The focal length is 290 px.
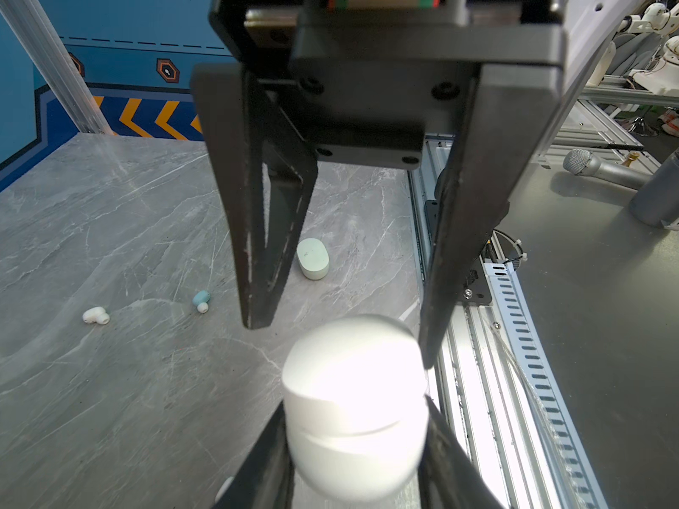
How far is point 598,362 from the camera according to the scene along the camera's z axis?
33.3 centimetres

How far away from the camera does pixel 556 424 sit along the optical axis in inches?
11.55

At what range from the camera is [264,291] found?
0.358 ft

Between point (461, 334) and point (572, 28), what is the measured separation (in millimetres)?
317

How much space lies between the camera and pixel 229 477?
0.264m

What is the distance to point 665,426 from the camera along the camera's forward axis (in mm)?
291

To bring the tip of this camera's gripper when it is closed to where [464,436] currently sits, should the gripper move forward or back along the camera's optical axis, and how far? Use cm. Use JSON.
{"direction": "forward", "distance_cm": 19.7}

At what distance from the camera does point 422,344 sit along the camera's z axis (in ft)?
0.291

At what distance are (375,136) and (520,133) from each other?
64 mm

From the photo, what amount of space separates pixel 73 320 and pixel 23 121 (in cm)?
46.4

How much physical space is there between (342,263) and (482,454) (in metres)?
0.267

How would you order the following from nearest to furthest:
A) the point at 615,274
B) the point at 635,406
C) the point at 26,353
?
the point at 635,406 → the point at 26,353 → the point at 615,274

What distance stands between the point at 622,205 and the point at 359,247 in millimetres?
523

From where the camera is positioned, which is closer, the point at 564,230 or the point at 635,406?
the point at 635,406

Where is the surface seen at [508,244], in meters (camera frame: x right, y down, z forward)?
(0.273, -0.016, 0.443)

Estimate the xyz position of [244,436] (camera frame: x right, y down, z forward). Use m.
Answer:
(-0.092, 0.168, 0.292)

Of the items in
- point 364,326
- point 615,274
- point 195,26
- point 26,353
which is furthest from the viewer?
point 195,26

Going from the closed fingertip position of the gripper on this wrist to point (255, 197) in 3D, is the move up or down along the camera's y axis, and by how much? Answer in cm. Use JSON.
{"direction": "up", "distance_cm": 6.7}

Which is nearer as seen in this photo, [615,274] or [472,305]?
[472,305]

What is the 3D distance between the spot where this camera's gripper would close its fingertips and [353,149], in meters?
0.098

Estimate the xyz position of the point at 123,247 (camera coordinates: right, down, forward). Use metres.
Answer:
(-0.317, -0.009, 0.443)

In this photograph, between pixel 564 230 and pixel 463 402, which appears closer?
pixel 463 402

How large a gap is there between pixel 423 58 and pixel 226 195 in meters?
0.069

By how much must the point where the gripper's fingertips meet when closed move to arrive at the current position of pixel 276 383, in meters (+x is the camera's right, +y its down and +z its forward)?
(-0.073, 0.084, 0.228)

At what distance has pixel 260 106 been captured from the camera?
0.311 feet

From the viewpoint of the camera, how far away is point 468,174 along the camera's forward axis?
7.2 centimetres

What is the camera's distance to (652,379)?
12.62 inches
